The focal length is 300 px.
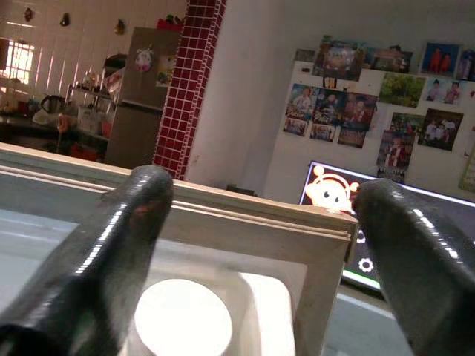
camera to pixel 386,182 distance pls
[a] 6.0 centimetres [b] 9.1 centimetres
[b] 9.1 centimetres

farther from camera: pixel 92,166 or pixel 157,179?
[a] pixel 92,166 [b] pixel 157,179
[a] pixel 92,166

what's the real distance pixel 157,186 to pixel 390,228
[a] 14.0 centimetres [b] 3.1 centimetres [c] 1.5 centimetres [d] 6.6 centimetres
[d] 6.6 centimetres

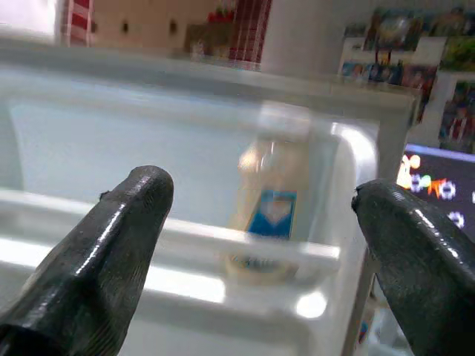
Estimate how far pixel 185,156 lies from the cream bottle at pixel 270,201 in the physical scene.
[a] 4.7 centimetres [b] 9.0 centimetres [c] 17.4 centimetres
[b] 9.0 centimetres

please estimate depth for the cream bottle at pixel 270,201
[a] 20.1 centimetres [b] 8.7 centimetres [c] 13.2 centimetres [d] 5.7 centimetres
[a] 20.1 centimetres

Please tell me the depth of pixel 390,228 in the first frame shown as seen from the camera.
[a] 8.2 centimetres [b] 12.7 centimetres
[a] 8.2 centimetres

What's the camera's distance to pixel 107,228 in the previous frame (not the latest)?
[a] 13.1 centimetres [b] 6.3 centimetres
[b] 6.3 centimetres

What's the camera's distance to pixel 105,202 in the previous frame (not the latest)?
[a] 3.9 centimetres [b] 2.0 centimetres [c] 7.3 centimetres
[c] 7.3 centimetres

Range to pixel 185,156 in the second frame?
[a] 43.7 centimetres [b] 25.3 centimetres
[b] 25.3 centimetres

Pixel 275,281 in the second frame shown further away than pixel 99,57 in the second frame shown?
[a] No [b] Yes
[a] No

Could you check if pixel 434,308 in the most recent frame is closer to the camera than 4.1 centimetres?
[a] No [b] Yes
[a] No

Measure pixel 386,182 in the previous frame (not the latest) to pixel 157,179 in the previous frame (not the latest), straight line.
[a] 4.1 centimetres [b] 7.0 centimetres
[b] 7.0 centimetres

